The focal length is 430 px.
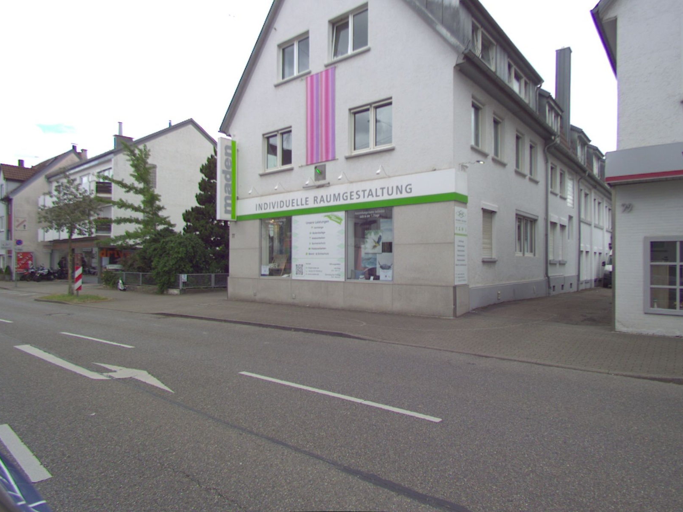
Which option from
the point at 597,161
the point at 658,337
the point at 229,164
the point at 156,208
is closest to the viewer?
the point at 658,337

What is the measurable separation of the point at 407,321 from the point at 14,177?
44779 mm

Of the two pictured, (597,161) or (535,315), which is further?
(597,161)

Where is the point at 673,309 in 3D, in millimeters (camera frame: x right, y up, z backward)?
(6500, -1006, -8349)

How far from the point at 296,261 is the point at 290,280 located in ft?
2.29

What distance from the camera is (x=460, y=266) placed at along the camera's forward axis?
36.7ft

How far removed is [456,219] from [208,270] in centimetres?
1408

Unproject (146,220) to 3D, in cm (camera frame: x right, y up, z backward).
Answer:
(-1467, 257, -3203)

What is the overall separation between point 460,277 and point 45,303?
1732 cm

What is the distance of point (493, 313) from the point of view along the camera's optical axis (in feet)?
37.9

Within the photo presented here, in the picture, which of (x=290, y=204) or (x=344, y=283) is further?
(x=290, y=204)

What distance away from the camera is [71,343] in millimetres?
8344

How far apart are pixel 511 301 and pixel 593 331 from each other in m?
5.45

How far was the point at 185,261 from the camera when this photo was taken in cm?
2051

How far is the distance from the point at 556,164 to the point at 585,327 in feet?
40.2

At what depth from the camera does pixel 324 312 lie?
1288 centimetres

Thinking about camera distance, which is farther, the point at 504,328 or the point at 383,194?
the point at 383,194

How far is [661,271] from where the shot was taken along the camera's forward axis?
8739 millimetres

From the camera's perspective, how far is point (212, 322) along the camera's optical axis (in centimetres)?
1168

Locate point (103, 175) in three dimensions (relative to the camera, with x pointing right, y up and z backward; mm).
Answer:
(-18115, 5927, -32275)

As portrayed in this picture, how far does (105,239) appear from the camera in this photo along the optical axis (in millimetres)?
31567

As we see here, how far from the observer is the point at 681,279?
816cm

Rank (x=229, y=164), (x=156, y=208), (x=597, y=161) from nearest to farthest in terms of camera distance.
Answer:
(x=229, y=164) < (x=156, y=208) < (x=597, y=161)
